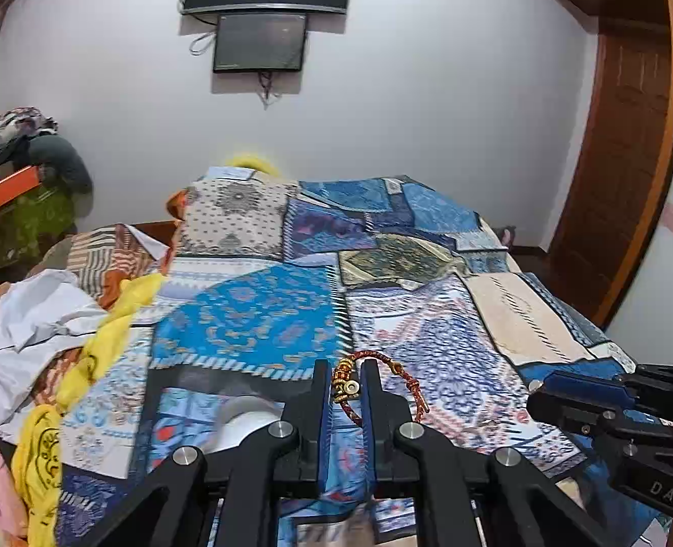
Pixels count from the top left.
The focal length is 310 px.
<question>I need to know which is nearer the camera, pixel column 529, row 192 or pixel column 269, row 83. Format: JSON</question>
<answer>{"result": "pixel column 269, row 83"}</answer>
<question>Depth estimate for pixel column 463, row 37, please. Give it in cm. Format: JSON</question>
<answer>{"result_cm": 117.6}</answer>
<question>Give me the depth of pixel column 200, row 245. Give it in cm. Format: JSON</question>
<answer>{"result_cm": 58.1}</answer>
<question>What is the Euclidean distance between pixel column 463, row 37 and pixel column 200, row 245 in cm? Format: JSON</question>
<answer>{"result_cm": 160.7}</answer>
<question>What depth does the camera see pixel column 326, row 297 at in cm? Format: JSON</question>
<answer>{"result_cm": 40.5}</answer>
